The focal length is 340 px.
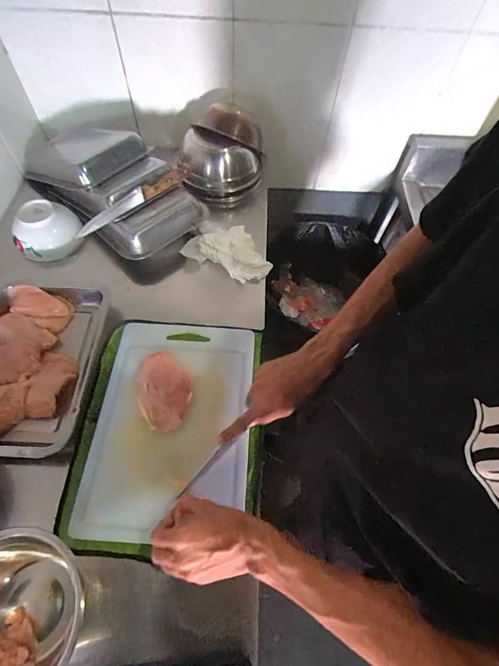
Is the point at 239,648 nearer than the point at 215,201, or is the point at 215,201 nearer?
the point at 239,648

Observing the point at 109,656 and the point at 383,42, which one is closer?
the point at 109,656

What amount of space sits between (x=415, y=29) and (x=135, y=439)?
96.4 cm

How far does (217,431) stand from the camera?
53.3 cm

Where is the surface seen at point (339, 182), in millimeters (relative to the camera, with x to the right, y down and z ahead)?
(274, -458, 1036)

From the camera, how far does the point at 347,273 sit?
1.26 metres

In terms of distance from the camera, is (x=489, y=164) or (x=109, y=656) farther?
(x=109, y=656)

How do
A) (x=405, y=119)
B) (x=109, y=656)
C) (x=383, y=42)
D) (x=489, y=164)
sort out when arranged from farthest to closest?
(x=405, y=119) > (x=383, y=42) > (x=109, y=656) > (x=489, y=164)

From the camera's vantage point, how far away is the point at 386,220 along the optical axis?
1140 mm

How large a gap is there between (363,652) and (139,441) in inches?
14.36

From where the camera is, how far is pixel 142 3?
27.21 inches

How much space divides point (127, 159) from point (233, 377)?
1.749 ft

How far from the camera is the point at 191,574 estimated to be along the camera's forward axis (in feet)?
1.27

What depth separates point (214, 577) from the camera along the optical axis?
0.40 meters

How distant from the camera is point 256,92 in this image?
2.988 feet

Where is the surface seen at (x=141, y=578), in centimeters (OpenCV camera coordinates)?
(-18.0, 40.8, 56.5)

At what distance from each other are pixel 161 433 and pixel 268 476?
0.18m

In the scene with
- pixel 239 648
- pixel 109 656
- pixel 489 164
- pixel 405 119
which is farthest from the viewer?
pixel 405 119

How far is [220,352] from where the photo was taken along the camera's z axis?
2.009 ft

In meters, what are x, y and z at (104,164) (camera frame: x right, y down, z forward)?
(-0.309, -0.359, 0.723)

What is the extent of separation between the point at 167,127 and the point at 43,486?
896 millimetres

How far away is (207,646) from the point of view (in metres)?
0.42

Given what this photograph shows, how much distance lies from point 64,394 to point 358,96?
2.995 ft
